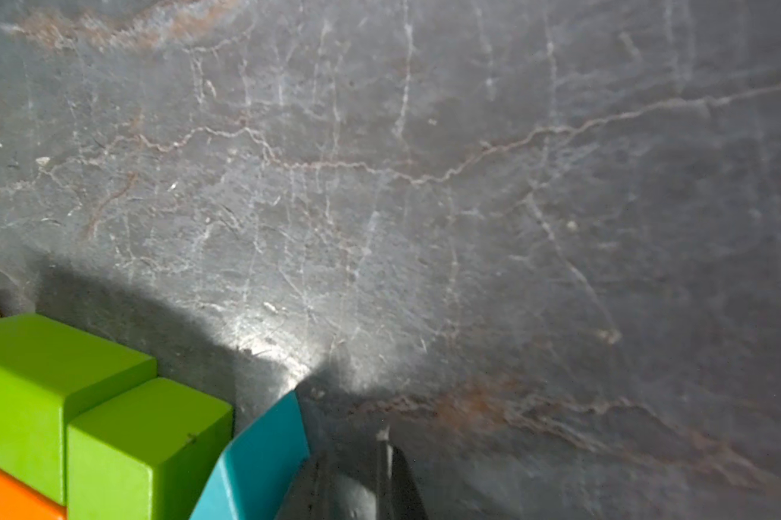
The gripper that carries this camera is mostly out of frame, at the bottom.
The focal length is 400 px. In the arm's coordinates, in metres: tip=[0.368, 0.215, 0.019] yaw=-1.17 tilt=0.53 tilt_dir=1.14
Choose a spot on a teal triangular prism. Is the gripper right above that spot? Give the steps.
Teal triangular prism: pixel (233, 511)
Going straight down, the gripper lands at: (374, 472)
Gap right in the image: about -0.020 m
Gap up in the image: about 0.003 m
Image right, in the arm's axes = (cos(yaw), sin(yaw)) = (cos(-1.17), sin(-1.17)) = (0.390, -0.921)
Image up, in the arm's axes = (-sin(yaw), cos(yaw)) = (0.921, 0.390)
Move = gap right * image right + gap up * image up = -0.020 * (0.390, -0.921) + 0.003 * (0.921, 0.390) = (-0.005, 0.020) m
Target = tip + move = (0.368, 0.215) + (-0.005, 0.020) = (0.363, 0.235) m
Distance to move = sqrt((-0.005)^2 + 0.020^2) = 0.021 m
Lined up (within 0.02 m)? 0.021 >= 0.02, so no
